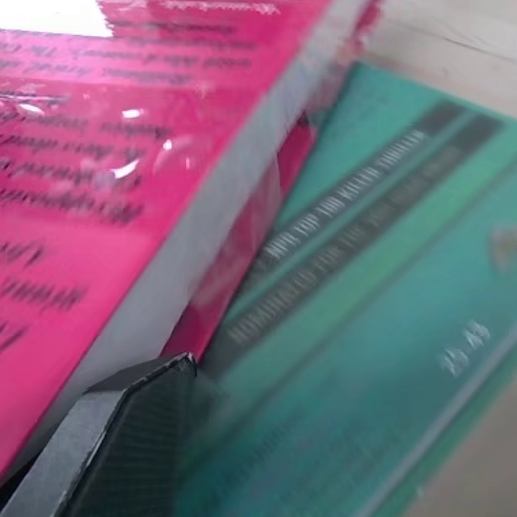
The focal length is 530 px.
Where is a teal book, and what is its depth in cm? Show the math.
Position in the image: (371, 335)
Endpoints: (225, 315), (461, 439)
Apparent size = √((461 - 225)² + (439 - 315)²) = 267 px
Actual size ≈ 5.5 cm
Depth = focal length · actual size / apparent size = 530 · 5.5 / 267 = 10.9 cm
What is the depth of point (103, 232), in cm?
9.2
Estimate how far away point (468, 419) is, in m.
0.10
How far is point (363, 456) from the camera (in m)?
0.10
